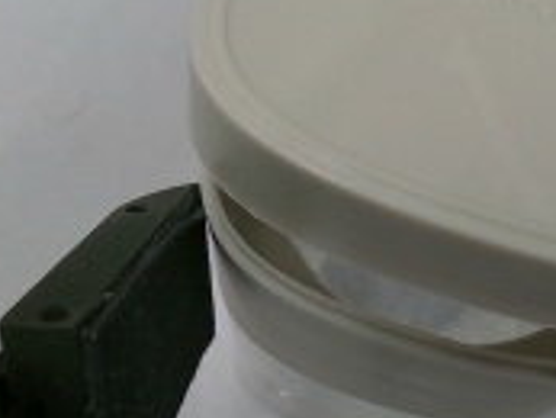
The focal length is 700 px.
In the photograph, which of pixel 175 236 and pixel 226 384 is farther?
pixel 226 384

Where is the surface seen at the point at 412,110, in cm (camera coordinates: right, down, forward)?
(1.4, -1.0, 7.0)

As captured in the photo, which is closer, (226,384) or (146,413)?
(146,413)

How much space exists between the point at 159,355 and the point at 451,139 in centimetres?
4.3

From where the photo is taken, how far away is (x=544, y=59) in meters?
0.074

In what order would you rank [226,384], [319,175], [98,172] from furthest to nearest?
[98,172] → [226,384] → [319,175]

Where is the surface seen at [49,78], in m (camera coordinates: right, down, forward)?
(-0.067, -0.039, 0.225)

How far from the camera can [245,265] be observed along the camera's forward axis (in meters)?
0.081

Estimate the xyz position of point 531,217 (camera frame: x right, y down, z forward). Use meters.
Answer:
(0.024, 0.001, 0.064)

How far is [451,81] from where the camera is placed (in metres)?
0.072

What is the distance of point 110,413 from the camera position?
7.5cm

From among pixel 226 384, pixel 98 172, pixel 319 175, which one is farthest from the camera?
pixel 98 172

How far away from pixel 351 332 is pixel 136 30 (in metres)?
0.178

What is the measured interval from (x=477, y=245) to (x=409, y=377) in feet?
0.133

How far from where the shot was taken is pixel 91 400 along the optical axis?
7.2cm

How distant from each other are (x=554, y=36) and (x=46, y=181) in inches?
6.52

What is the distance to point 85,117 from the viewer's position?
0.719 ft

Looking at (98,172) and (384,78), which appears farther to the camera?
(98,172)

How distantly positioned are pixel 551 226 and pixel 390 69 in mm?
23

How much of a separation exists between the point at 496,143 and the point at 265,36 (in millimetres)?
26

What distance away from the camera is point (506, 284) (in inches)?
2.56

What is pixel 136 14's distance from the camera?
0.235 metres

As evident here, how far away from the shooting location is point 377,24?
7.5cm
